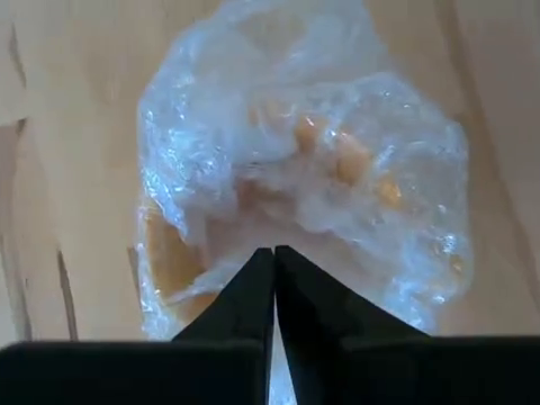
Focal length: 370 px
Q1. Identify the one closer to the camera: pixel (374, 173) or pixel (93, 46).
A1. pixel (374, 173)

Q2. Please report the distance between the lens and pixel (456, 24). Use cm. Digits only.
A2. 21.9

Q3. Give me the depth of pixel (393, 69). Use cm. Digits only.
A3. 21.9

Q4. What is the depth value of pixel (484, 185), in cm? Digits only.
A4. 21.4

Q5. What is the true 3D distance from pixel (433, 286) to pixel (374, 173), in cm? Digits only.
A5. 6.7

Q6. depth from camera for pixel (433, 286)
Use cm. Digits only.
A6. 19.7

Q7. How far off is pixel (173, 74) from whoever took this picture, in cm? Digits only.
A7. 21.8

